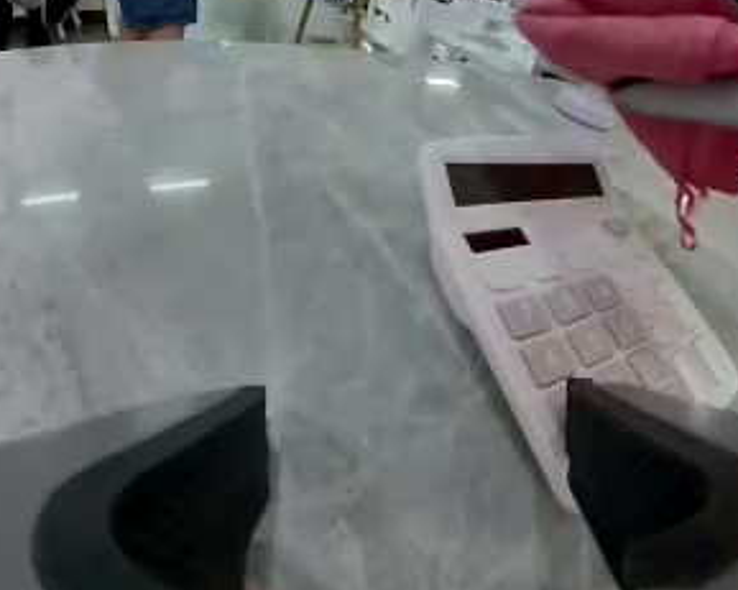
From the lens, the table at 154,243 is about 15 centimetres away.
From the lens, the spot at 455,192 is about 15 centimetres away.
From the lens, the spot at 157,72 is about 25 centimetres away.
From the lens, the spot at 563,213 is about 17 centimetres away.
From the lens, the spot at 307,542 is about 10 centimetres away.
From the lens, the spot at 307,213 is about 18 centimetres away.
